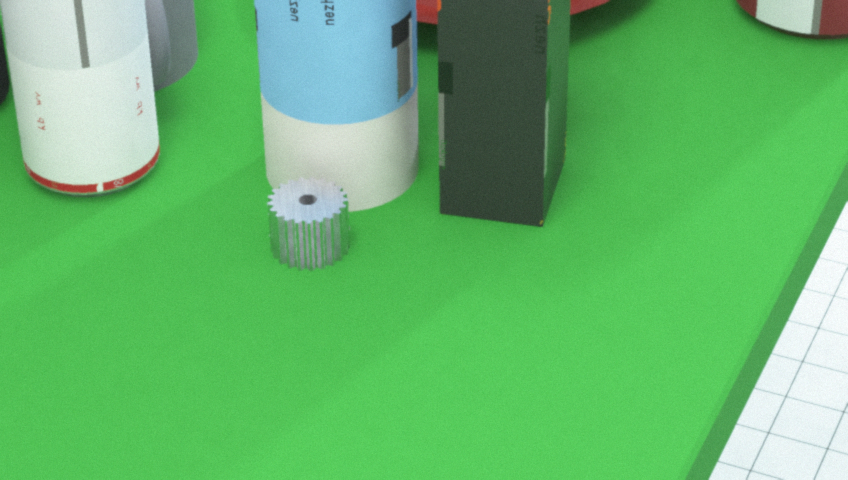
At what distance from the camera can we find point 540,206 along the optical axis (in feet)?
2.653

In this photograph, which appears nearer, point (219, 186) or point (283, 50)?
point (283, 50)

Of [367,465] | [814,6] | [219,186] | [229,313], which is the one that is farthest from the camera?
[814,6]

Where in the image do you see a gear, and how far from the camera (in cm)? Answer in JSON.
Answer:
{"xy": [309, 223], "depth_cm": 78.2}

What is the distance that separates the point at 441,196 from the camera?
817 mm

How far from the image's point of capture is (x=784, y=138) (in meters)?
0.862

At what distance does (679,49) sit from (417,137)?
143mm

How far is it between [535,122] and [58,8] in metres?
0.178

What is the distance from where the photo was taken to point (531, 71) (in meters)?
0.775

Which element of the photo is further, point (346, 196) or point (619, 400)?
point (346, 196)

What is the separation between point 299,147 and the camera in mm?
812

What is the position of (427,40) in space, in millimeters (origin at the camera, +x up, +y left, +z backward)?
(86, -2, -926)

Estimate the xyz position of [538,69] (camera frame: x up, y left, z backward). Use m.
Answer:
(0.061, -0.041, -0.773)

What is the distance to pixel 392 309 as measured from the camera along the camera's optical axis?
30.56 inches

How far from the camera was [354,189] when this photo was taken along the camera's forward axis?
2.688 ft

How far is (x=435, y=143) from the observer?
862 mm

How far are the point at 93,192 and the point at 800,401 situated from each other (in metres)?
1.098

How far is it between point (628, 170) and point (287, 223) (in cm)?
14.5
